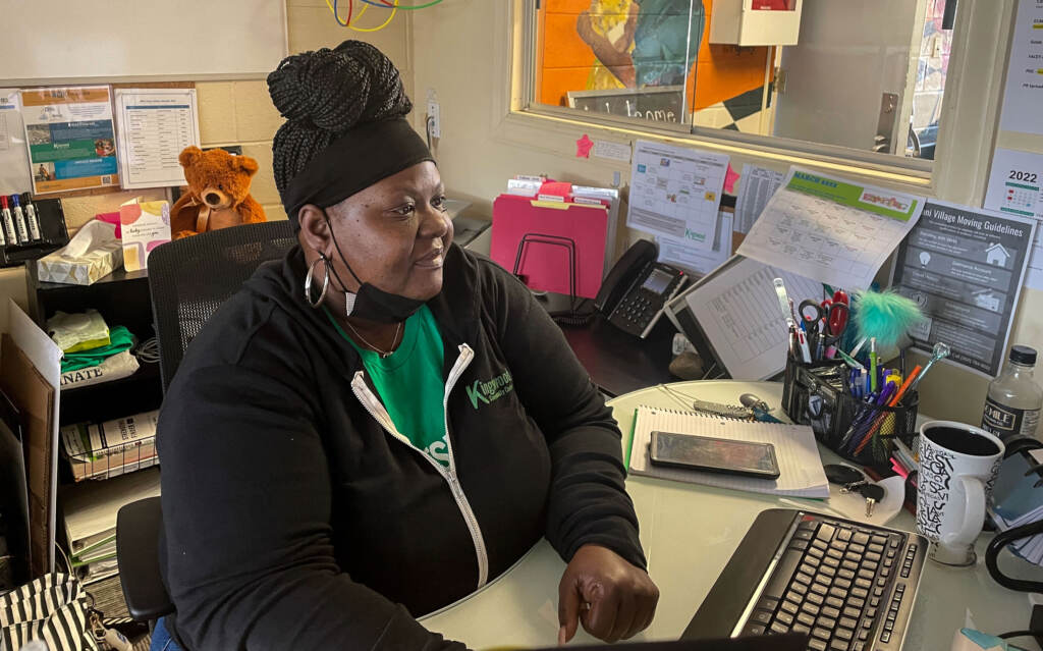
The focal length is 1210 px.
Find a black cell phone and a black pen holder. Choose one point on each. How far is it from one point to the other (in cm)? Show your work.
Black cell phone: at (713, 454), depth ≈ 138.4 cm
Black pen holder: at (844, 414), depth ≈ 140.8 cm
Offset across the image ≈ 16.4 cm
Depth offset = 140.8 − 138.4 = 2.4 cm
Straight-line distance = √(offset across the image² + depth offset²) = √(16.4² + 2.4²) = 16.6 cm
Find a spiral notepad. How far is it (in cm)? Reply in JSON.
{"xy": [718, 427], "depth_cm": 146.6}
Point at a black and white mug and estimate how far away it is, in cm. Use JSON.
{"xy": [954, 487], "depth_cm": 121.5}
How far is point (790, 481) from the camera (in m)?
1.349
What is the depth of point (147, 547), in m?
1.300
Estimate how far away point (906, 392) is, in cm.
138.1
